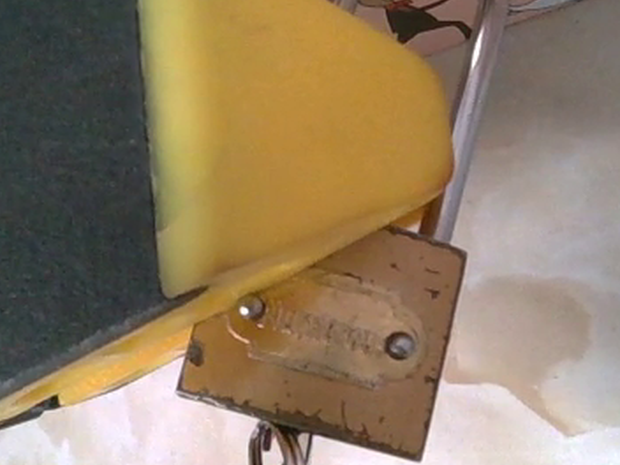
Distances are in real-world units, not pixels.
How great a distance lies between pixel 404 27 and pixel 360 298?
0.086m

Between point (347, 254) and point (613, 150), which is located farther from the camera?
point (613, 150)

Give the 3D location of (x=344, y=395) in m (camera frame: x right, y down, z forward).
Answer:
(0.004, 0.019, 0.079)

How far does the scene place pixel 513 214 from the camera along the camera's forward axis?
149mm

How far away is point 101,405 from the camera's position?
0.723ft

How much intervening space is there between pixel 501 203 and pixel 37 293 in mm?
114

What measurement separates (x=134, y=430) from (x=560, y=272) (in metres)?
0.136

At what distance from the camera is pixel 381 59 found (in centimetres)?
7.3

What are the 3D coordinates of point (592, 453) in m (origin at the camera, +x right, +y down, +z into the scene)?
(0.054, 0.042, 0.134)

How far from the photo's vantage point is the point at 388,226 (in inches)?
3.16

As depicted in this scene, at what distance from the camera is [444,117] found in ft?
0.259

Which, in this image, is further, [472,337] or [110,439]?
[110,439]

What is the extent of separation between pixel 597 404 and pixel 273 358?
8.3 centimetres

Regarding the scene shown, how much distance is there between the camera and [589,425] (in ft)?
0.442

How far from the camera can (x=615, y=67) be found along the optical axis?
0.460ft

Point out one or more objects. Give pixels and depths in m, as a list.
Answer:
- padlock (323, 340): 0.079 m

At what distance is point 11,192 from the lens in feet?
0.190

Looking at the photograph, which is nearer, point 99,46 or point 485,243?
point 99,46
